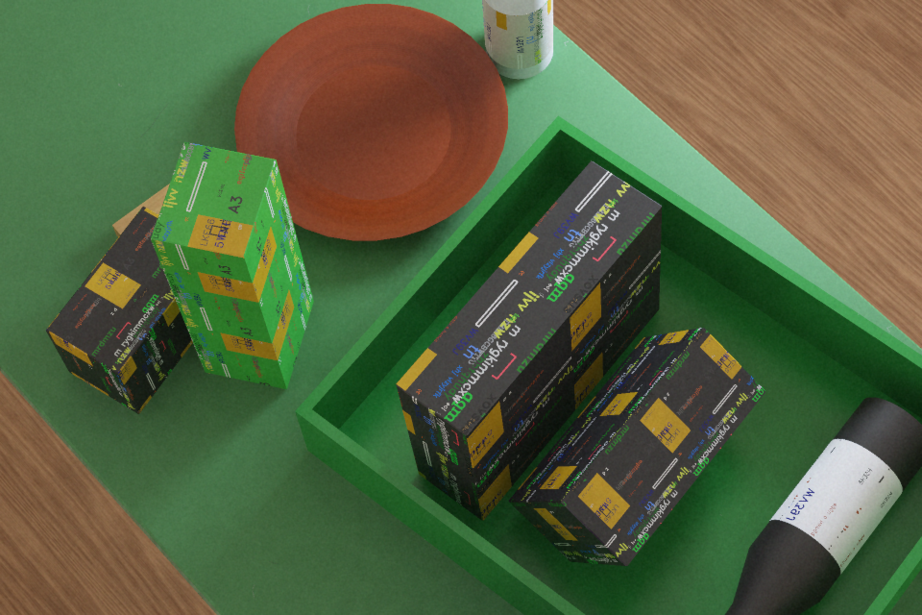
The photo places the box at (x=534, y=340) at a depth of 131 centimeters.
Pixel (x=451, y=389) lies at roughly 130 centimeters from the camera.
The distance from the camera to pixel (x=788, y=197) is 232 centimeters.
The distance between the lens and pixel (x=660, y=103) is 238 centimeters.
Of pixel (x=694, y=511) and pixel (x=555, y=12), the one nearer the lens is pixel (x=694, y=511).
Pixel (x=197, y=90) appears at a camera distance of 160 centimeters.
